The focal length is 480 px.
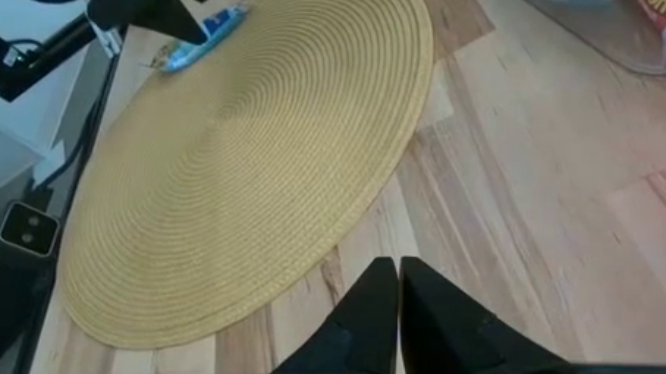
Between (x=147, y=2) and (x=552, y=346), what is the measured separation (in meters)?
0.350

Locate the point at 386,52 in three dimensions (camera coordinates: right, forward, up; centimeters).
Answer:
(3.8, 33.8, 9.6)

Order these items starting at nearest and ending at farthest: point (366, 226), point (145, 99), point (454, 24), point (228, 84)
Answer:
point (366, 226) → point (454, 24) → point (228, 84) → point (145, 99)

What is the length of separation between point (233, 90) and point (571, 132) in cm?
28.8

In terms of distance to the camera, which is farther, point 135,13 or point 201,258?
point 135,13

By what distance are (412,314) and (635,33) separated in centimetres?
22.3

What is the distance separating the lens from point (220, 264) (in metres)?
0.310

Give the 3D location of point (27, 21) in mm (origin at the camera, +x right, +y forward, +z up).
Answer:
(-1518, 2410, 823)

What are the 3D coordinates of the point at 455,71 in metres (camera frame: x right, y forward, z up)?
(0.076, 0.293, 0.072)

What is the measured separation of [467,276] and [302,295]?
0.093 m

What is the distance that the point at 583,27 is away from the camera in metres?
0.252

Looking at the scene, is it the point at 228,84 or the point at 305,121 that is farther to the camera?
the point at 228,84

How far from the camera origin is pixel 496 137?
0.822ft

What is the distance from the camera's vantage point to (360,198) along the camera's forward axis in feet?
0.912

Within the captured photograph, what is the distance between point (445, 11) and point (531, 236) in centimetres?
18.8

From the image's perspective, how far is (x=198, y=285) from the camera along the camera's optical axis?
31.0 centimetres

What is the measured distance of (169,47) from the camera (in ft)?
1.732

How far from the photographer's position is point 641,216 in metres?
0.191

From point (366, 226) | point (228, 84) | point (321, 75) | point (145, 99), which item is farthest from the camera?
point (145, 99)

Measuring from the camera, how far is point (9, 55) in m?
0.769

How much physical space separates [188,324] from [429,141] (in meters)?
0.185

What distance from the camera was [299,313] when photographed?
258 mm

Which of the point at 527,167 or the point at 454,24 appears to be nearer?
the point at 527,167
